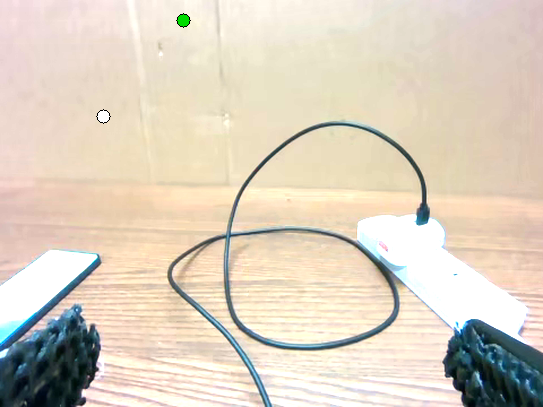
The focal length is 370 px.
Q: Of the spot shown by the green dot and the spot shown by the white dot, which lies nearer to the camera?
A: the spot shown by the green dot
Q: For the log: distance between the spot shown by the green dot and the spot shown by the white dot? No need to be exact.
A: 22 cm
